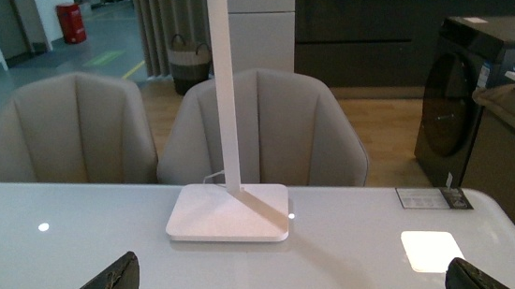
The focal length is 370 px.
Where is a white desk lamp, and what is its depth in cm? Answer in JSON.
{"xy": [230, 212], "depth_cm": 70.7}
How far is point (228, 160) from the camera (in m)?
0.701
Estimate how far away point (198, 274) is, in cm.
60.5
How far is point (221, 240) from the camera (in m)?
0.661
